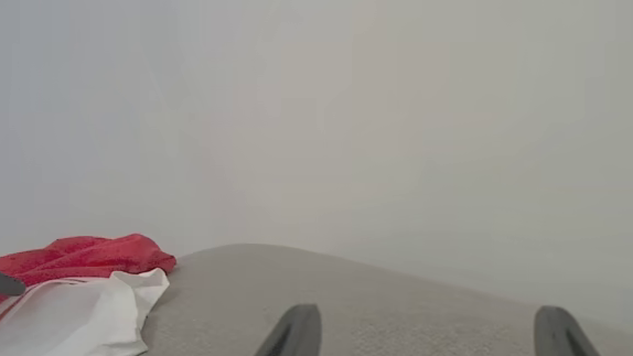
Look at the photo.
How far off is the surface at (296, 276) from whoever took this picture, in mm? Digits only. 491
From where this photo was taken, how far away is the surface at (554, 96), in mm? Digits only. 440
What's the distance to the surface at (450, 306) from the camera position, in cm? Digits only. 37.7
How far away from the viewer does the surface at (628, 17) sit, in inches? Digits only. 14.8
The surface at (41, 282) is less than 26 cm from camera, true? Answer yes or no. No
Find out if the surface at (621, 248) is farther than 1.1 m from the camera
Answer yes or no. No
